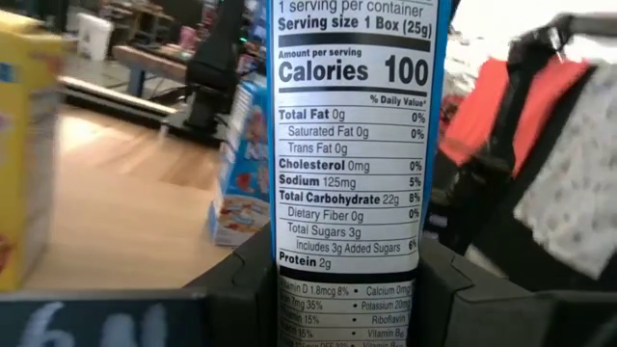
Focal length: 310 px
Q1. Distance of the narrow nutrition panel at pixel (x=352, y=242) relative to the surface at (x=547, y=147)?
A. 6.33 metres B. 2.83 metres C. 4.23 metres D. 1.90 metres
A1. B

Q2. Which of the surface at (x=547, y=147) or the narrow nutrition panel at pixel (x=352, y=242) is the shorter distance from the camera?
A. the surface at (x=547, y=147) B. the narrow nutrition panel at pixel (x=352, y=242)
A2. B

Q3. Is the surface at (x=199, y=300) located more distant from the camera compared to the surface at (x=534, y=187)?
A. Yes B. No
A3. B

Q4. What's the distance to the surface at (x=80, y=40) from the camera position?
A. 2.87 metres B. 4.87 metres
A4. B

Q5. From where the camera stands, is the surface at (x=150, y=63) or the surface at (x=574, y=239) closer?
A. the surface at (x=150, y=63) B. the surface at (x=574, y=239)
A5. A

